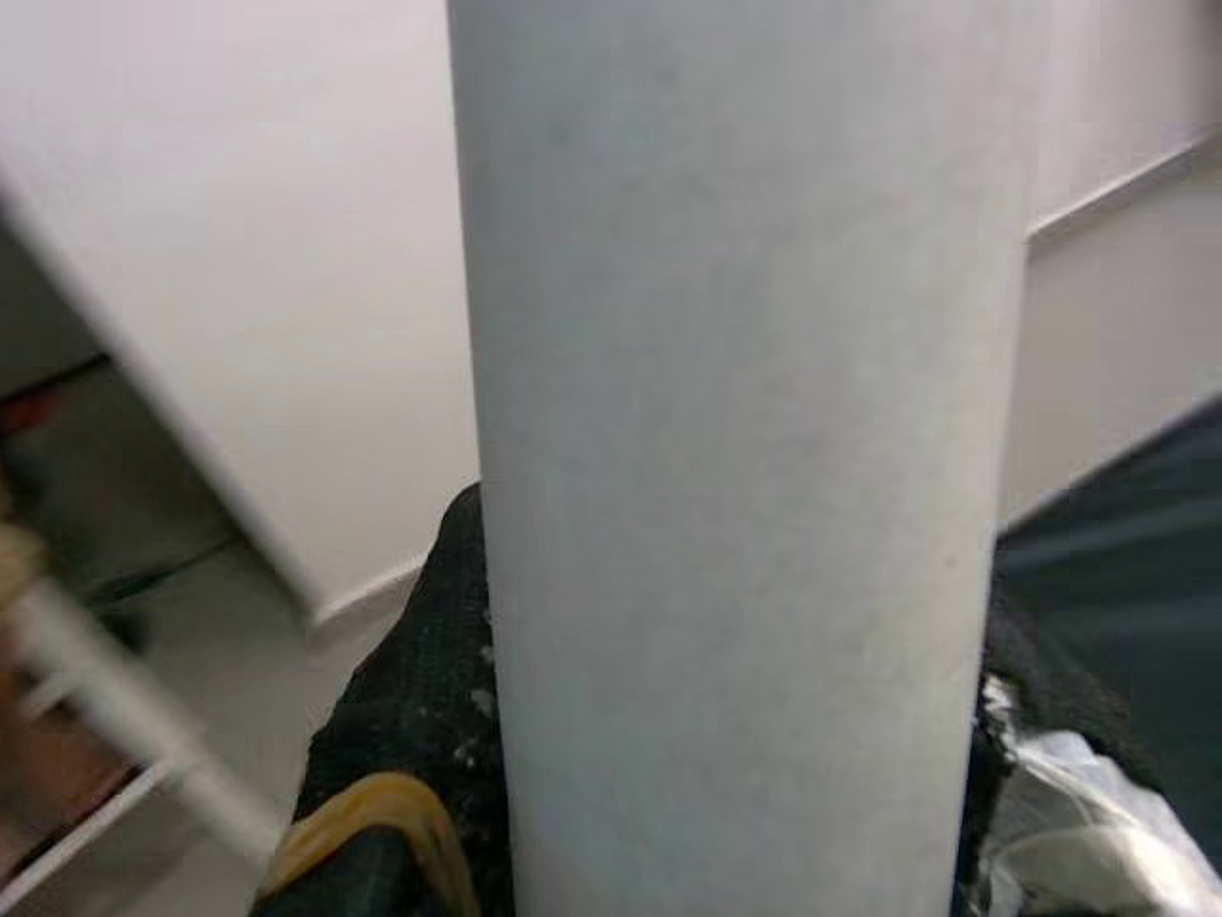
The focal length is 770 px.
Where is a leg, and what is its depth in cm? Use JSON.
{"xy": [747, 459], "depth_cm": 5.1}
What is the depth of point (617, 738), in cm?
5.3
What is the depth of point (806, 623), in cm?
5.2
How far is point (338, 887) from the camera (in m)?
0.05
